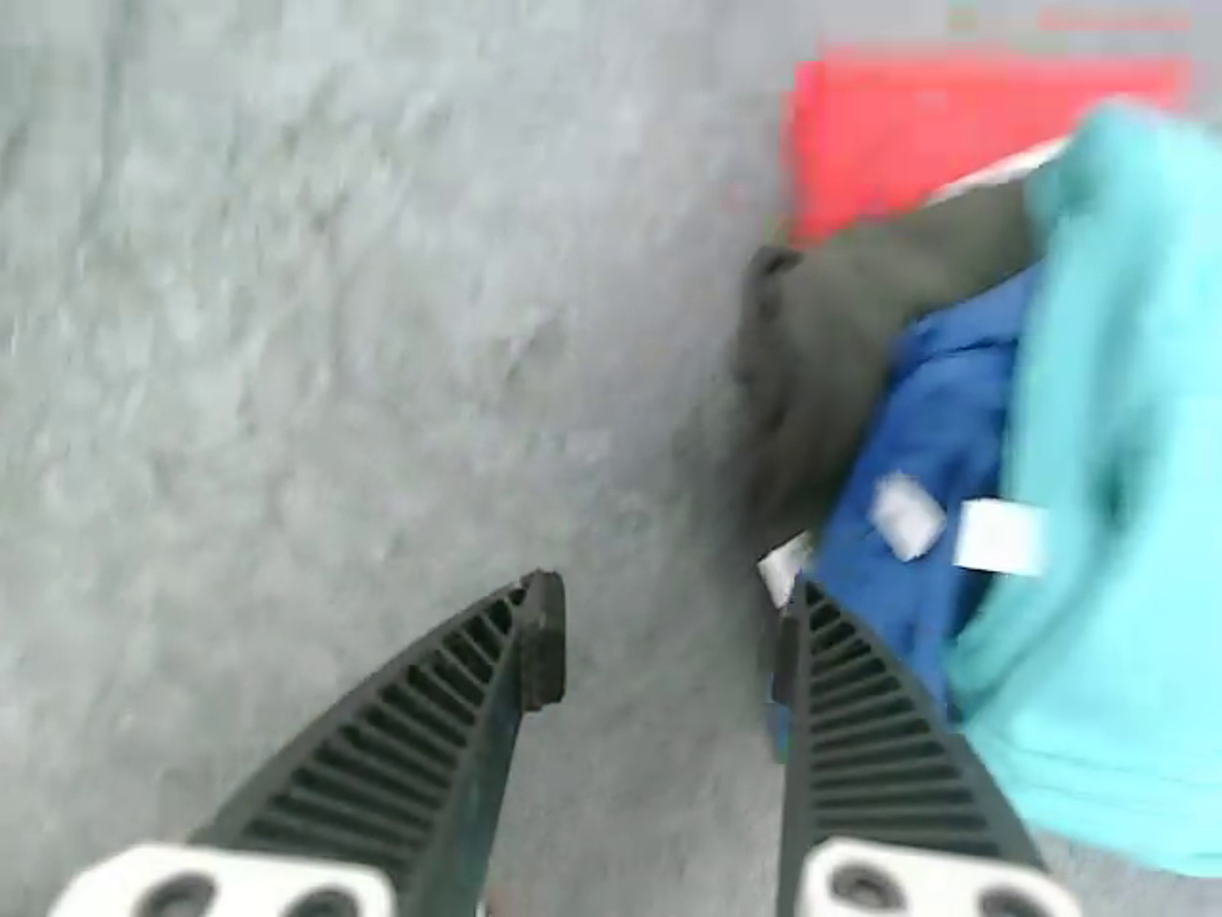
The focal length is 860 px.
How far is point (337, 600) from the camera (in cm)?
23.4
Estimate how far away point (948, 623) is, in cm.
19.9
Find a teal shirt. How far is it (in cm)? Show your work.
Location: (1083, 673)
Endpoints: (1085, 121), (1085, 839)
Apparent size = 839 − 121 = 718 px
True size ≈ 15.8 cm
Distance from the camera = focal length × true size ÷ apparent size = 860 × 15.8 ÷ 718 = 18.9 cm
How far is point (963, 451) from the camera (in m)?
0.195
